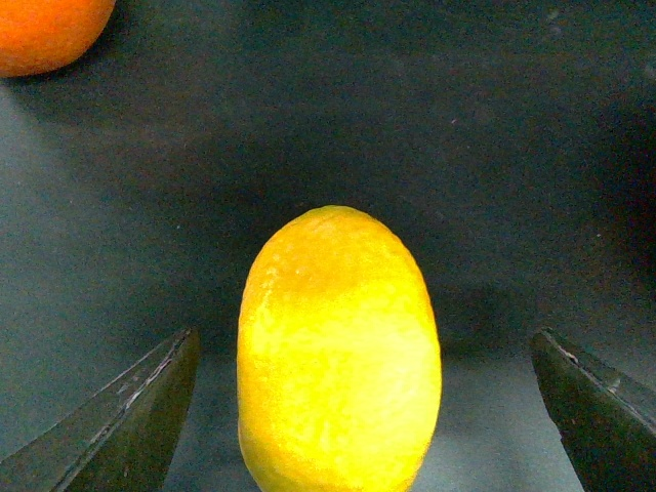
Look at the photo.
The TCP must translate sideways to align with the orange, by 11.1 cm left.
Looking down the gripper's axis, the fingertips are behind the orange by 9.2 cm.
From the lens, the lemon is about 8.3 cm away.
